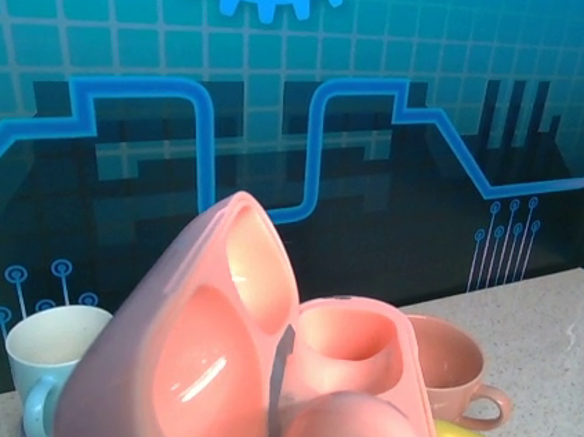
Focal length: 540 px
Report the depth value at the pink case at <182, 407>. Close to 5.4 cm.
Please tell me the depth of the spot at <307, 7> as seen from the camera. It's roughly 51.4 cm from the lens.
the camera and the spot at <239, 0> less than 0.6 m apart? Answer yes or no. Yes.
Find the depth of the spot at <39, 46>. 44.1 cm or so.
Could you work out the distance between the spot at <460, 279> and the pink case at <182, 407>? Around 74.1 cm, point to point.
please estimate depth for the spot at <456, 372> Close to 51.8 cm.
